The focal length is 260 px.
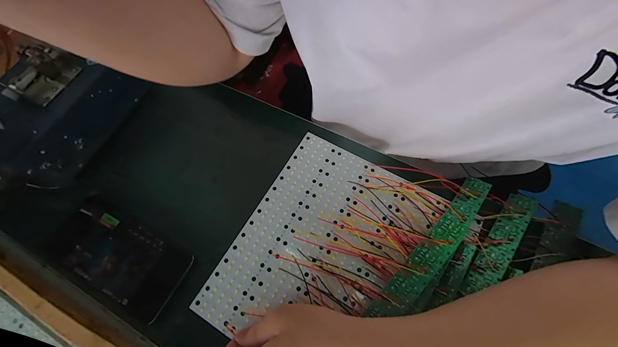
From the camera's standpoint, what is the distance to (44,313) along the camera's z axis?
0.828 ft

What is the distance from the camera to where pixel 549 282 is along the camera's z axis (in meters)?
0.206

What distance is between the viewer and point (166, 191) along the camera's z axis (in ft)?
1.032

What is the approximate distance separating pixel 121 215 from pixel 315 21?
0.968ft

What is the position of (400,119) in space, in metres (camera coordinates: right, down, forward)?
(0.104, -0.061, 0.298)

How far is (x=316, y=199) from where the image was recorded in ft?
1.029

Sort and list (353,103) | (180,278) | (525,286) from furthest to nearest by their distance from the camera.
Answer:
(353,103), (180,278), (525,286)

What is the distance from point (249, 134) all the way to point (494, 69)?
10.52 inches

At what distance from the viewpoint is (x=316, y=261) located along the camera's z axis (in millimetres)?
284

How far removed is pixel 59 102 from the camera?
29.2cm

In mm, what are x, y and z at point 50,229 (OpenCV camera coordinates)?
(-290, 62, 295)

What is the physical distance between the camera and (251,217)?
1.003 feet

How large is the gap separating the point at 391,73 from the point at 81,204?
37.9cm

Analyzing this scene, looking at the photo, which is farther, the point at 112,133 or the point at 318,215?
the point at 112,133

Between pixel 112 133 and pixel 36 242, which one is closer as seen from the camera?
pixel 36 242

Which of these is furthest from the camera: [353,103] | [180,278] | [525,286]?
[353,103]

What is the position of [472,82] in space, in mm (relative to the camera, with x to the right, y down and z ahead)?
(138, -77, 223)

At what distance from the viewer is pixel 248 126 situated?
0.354m

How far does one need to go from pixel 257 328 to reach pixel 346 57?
0.271 m

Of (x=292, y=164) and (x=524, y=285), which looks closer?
(x=524, y=285)

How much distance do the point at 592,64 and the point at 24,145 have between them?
19.15 inches

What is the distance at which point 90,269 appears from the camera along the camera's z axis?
0.279 meters
